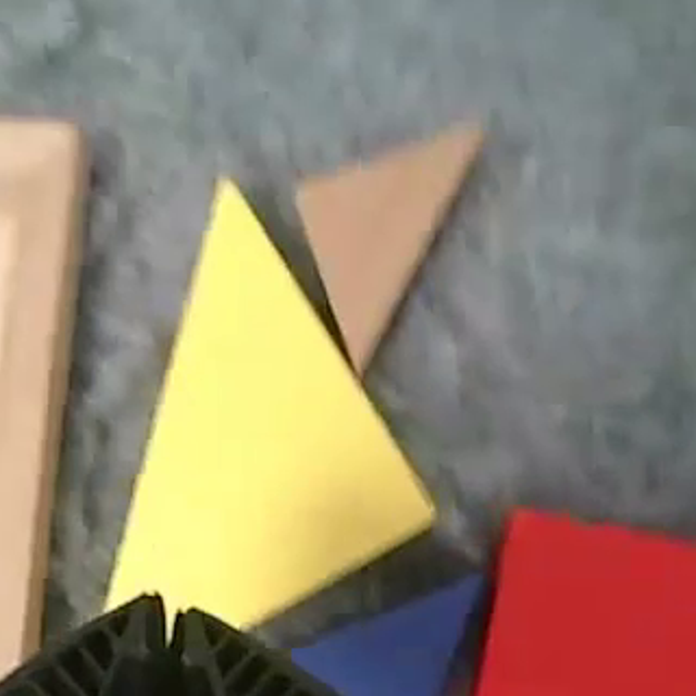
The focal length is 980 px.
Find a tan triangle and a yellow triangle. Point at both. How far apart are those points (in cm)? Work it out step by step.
Tan triangle: pixel (368, 214), depth ≈ 16.7 cm
Yellow triangle: pixel (277, 483), depth ≈ 16.5 cm
Gap in the image plane ≈ 4.9 cm
Depth gap = 16.7 − 16.5 = 0.2 cm
Total distance = √(gap in the image plane² + depth gap²) = √(4.9² + 0.2²) = 4.9 cm
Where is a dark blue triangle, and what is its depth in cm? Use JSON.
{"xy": [388, 660], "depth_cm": 16.0}
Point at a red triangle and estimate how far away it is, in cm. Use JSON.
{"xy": [644, 653], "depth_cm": 15.7}
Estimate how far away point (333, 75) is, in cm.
17.9
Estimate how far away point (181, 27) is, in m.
0.183
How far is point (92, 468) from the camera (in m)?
0.175
